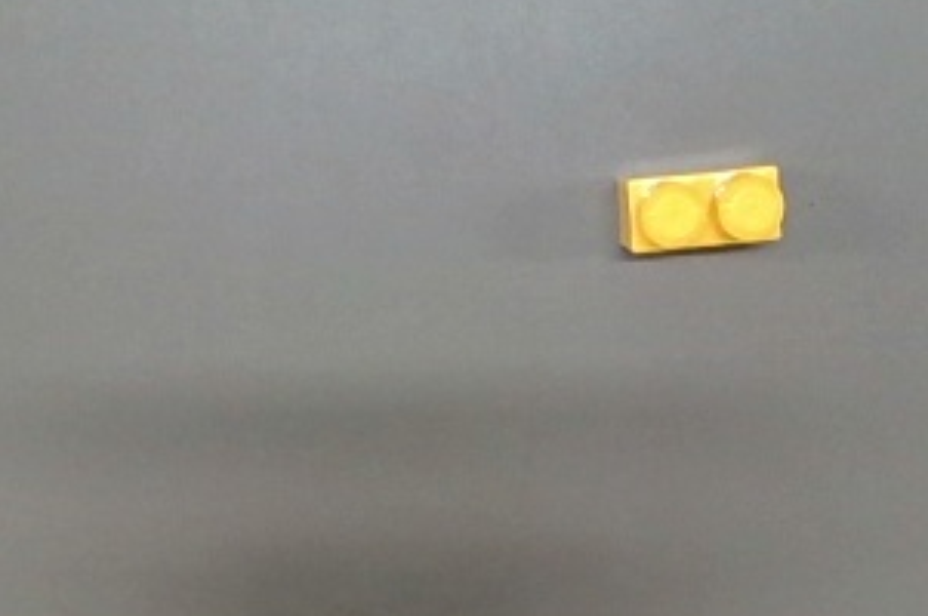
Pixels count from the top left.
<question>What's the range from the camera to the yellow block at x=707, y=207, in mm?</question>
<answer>approximately 486mm</answer>
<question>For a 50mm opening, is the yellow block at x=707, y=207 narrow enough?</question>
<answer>yes</answer>
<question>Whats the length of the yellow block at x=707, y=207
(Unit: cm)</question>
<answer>approximately 6.4cm</answer>
